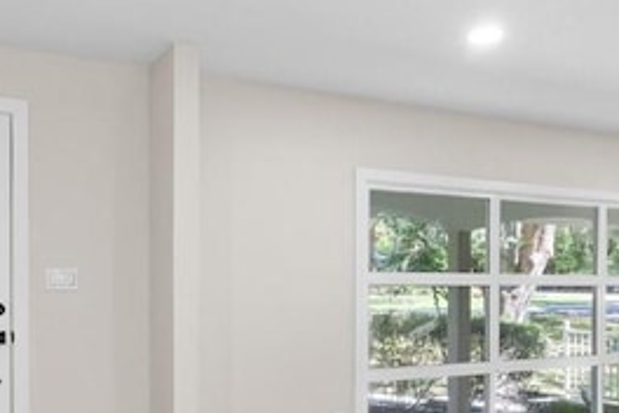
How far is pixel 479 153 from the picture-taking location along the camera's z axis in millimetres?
5309

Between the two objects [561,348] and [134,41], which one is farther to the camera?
[561,348]

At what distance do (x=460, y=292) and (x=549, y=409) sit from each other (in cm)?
135

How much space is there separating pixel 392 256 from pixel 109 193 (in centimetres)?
200

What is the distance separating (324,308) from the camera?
15.0 ft

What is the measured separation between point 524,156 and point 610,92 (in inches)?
35.7

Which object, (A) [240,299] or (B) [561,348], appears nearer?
(A) [240,299]

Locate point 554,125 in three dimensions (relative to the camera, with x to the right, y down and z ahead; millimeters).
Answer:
(1861, -593, 5631)

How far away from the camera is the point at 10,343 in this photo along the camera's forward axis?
11.7 ft

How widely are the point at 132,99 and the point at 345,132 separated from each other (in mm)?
1431

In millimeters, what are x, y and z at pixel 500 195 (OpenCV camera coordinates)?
(1404, -59, 5375)

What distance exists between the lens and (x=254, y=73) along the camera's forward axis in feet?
14.0

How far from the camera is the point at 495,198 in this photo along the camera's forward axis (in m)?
5.35

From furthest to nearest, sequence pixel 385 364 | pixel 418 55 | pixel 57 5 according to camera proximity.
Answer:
pixel 385 364, pixel 418 55, pixel 57 5

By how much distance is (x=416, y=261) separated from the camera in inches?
197

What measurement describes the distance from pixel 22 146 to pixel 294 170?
1.63 m

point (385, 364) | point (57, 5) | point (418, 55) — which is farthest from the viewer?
point (385, 364)

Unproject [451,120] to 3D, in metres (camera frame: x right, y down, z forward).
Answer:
(1.00, -0.59, 5.22)

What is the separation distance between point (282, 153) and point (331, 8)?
1355mm

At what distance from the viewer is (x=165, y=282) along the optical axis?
3.70 meters

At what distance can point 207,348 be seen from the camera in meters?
4.11

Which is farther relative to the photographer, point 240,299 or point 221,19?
point 240,299

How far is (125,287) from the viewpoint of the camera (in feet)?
12.7
